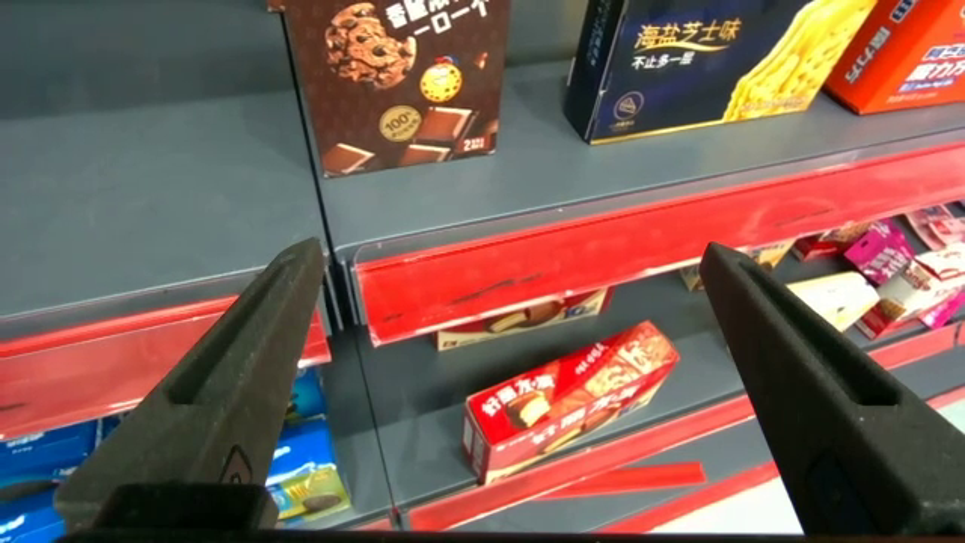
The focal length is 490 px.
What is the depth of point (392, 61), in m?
0.190
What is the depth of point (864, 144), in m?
0.259
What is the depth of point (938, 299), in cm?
58.2
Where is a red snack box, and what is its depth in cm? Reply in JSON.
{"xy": [531, 414], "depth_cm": 46.6}
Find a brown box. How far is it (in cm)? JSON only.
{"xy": [400, 59], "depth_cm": 19.0}
